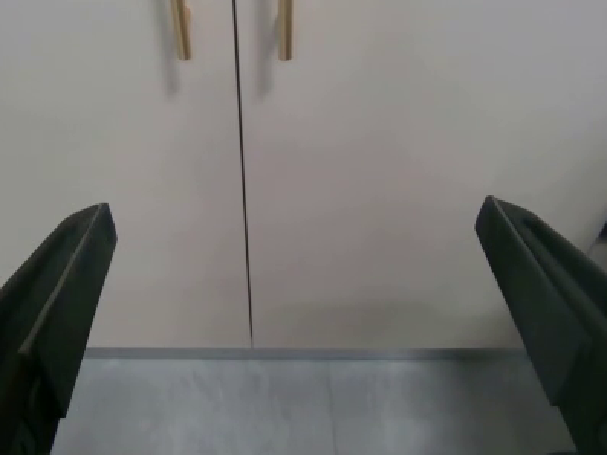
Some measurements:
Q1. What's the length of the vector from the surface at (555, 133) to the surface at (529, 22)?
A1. 126 mm

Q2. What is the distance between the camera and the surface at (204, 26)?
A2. 399 mm

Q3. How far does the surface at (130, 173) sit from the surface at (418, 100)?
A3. 288 mm

